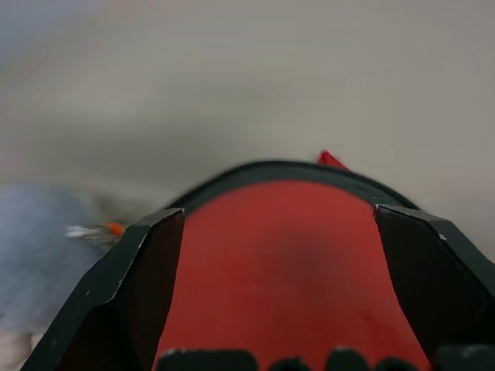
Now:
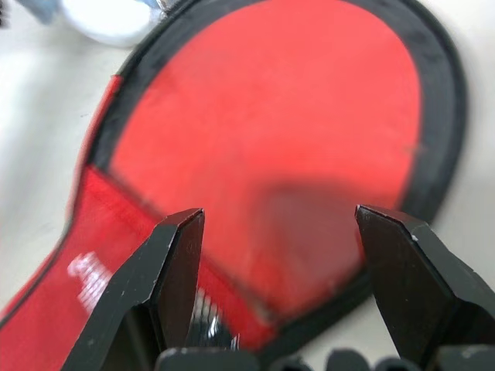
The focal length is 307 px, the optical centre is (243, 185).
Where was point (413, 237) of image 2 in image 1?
on the gripper
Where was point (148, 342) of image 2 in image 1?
on the gripper
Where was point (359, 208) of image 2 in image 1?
on the gripper
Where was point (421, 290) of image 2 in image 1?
on the gripper
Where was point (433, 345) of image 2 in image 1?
on the gripper
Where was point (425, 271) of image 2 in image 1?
on the gripper
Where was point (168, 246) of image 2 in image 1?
on the gripper
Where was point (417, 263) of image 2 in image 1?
on the gripper
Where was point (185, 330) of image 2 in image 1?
on the gripper
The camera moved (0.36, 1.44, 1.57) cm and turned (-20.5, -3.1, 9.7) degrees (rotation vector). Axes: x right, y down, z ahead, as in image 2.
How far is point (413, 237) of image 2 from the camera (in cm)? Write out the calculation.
In image 1: it moves with the camera, so can't triangulate
Estimated depth ≈ 7.1 cm
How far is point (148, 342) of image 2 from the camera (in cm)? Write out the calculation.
In image 1: it moves with the camera, so can't triangulate
Estimated depth ≈ 6.2 cm
